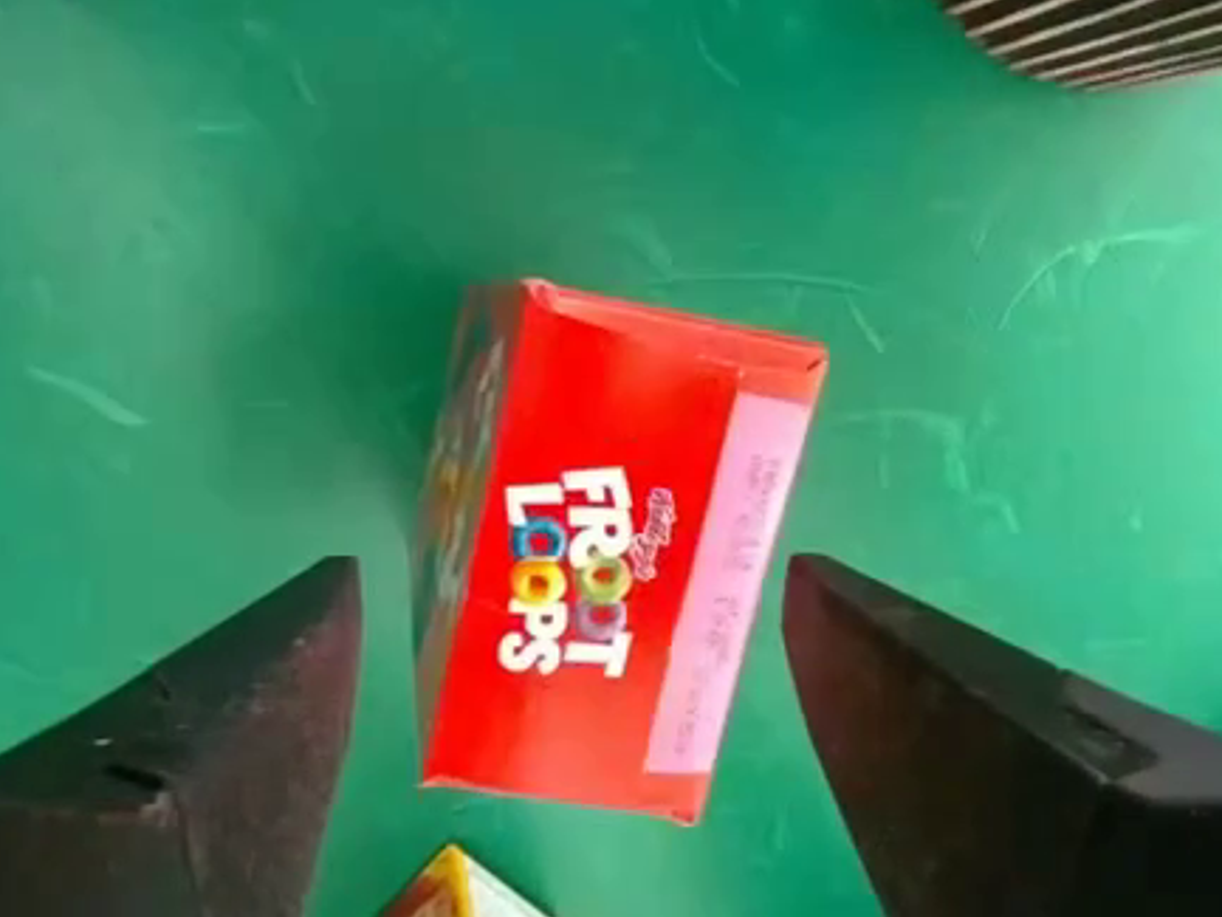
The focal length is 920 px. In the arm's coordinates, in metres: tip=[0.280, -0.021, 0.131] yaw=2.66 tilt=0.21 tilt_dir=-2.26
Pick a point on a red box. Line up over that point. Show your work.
Red box: pixel (622, 427)
Where the gripper would land: (581, 582)
Gap right in the picture: about 0.005 m
Gap up in the picture: about 0.021 m
Picture right, in the arm's axes = (cos(yaw), sin(yaw)) = (cos(2.66), sin(2.66)) = (-0.886, 0.463)
Picture up, in the arm's axes = (-sin(yaw), cos(yaw)) = (-0.463, -0.886)
Move = gap right * picture right + gap up * picture up = 0.005 * (-0.886, 0.463) + 0.021 * (-0.463, -0.886) = (-0.014, -0.016) m
Goal = tip + move = (0.280, -0.021) + (-0.014, -0.016) = (0.266, -0.037) m
Length of the move = sqrt((-0.014)^2 + (-0.016)^2) = 0.021 m
Already lined up (within 0.02 m)? 0.021 >= 0.02, so no
